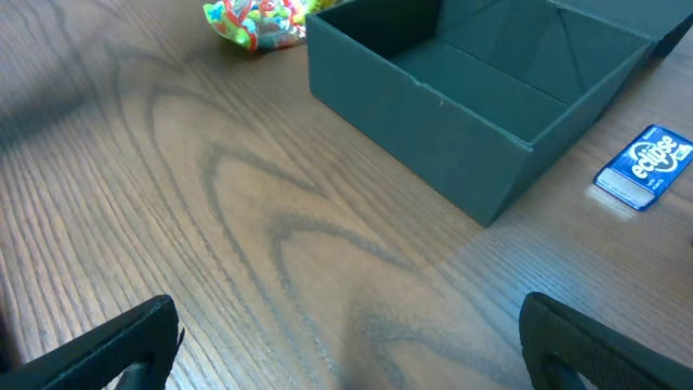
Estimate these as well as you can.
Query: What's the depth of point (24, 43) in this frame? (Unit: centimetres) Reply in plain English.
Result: Point (24, 43) sits 39.2 cm from the camera.
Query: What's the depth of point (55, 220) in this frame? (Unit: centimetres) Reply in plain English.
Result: Point (55, 220) sits 24.9 cm from the camera.
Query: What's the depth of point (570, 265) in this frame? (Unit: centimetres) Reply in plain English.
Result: Point (570, 265) sits 23.3 cm from the camera.
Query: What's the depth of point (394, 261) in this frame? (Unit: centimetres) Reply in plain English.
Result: Point (394, 261) sits 23.3 cm from the camera.
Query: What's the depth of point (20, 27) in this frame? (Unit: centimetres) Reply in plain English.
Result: Point (20, 27) sits 41.4 cm from the camera.
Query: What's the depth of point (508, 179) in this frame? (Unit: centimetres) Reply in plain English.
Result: Point (508, 179) sits 20.8 cm from the camera.
